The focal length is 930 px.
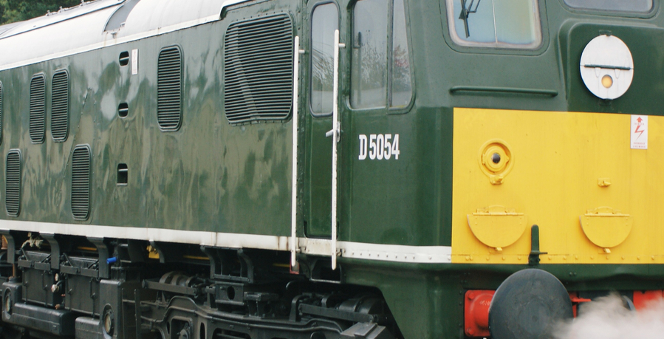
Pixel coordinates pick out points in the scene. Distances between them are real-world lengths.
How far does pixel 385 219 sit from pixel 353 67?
1.00m

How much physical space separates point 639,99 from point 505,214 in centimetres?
113

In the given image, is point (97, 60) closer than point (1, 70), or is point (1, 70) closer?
point (97, 60)

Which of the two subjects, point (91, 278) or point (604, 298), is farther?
point (91, 278)

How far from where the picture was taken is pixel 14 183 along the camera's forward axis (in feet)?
33.5

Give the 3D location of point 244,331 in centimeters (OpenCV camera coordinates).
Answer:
(-61, 114, 657)

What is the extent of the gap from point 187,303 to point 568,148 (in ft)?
11.6

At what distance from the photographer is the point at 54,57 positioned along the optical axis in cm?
958

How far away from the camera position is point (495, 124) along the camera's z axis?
519 cm

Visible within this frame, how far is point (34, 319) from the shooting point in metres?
9.73

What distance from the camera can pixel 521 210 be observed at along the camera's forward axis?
5.20 meters

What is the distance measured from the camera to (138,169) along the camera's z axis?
796 cm

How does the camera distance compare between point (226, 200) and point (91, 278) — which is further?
point (91, 278)

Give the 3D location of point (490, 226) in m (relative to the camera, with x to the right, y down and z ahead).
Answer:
(0.89, 0.32, 5.14)

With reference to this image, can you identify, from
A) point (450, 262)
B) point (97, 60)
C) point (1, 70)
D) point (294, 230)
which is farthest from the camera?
point (1, 70)

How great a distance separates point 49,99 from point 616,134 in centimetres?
621

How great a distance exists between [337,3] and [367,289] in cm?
182

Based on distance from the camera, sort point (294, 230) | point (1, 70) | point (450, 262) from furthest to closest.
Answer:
1. point (1, 70)
2. point (294, 230)
3. point (450, 262)

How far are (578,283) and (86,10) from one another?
6394mm

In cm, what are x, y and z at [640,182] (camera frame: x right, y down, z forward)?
(183, 7, 546)

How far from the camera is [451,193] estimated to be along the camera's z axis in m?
5.08

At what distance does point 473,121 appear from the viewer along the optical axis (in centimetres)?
516

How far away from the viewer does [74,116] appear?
9.09m
